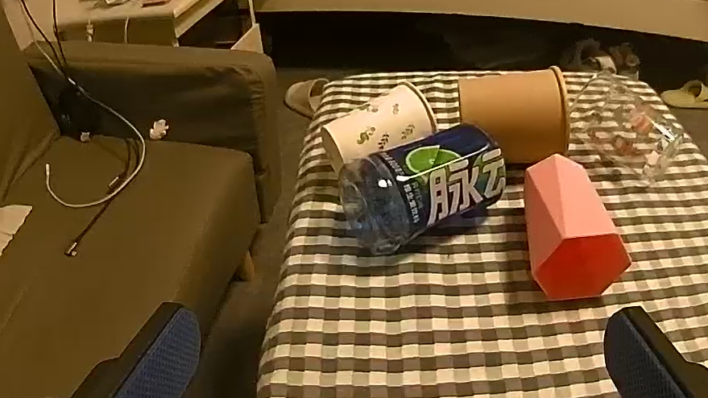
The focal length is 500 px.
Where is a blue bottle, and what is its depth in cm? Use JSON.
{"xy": [407, 188], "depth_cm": 32.3}
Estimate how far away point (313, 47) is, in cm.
177.7
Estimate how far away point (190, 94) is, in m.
0.795
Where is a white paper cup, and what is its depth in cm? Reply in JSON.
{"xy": [399, 116], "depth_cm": 38.9}
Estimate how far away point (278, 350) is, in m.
0.292
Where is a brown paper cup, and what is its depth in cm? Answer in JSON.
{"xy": [523, 109], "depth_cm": 38.6}
